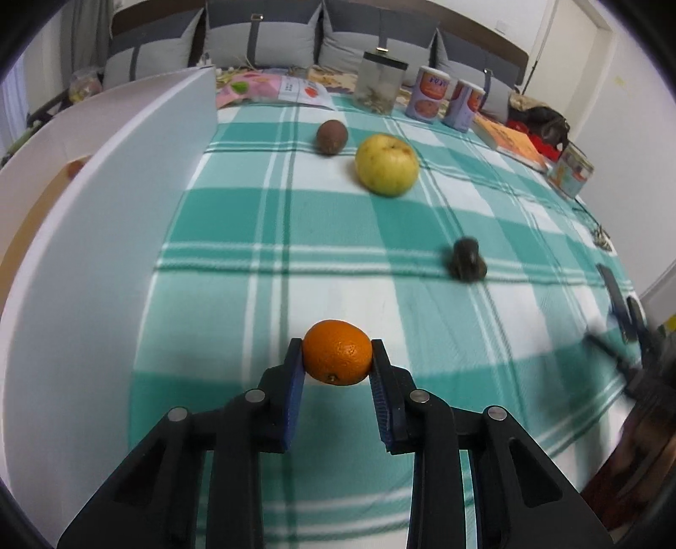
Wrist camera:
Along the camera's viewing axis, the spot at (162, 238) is 7.1 in out.
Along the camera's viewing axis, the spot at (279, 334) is 6.2 in out.
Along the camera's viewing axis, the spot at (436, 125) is 17.8 in out.
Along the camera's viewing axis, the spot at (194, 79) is 7.0 in out.
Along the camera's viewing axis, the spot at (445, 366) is 6.3 in out.
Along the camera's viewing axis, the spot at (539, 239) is 11.0 in out.
